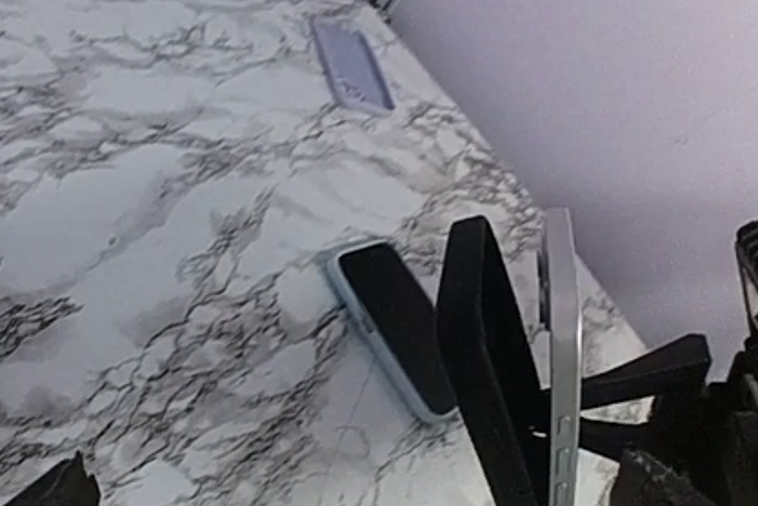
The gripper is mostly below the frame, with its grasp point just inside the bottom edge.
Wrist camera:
Prompt: What distance along the pointing axis separates the jaws from the phone near column 391, row 306?
Response: 32.0 centimetres

Prompt: Looking at the gripper, is the phone near column 391, row 306 off to its left or its right?
Response: right

